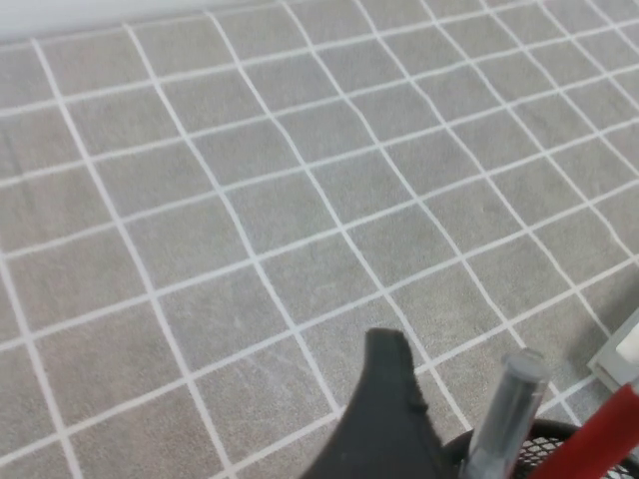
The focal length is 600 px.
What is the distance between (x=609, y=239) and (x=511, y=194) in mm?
58

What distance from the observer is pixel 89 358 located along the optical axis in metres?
0.242

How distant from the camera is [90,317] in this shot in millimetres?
250

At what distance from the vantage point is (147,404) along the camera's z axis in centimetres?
23.7

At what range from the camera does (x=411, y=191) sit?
0.320m

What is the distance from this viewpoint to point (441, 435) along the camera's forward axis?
0.252 meters

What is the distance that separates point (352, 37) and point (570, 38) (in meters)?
0.161

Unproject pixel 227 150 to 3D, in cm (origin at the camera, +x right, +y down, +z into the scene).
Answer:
(-4.4, -5.0, 31.0)

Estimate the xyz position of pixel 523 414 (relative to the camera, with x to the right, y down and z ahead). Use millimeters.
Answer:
(46, 36, 132)

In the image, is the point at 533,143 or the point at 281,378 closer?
the point at 281,378

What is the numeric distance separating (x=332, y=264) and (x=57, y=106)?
15.8 centimetres

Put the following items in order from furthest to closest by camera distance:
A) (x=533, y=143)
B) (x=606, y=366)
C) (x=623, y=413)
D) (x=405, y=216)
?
(x=533, y=143)
(x=405, y=216)
(x=606, y=366)
(x=623, y=413)

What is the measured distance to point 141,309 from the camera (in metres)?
0.256

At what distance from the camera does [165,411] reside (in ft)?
0.778

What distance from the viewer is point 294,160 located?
1.033 feet

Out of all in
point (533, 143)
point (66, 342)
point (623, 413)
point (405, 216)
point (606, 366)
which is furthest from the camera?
point (533, 143)

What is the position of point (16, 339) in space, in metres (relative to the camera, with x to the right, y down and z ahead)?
(-0.116, 0.036, 0.239)

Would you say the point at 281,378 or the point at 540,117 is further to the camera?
the point at 540,117

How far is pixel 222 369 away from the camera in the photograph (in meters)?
0.250

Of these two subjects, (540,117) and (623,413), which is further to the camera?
(540,117)

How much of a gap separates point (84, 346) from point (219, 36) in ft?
0.653

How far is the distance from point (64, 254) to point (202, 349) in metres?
0.073

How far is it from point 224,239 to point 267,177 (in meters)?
0.044
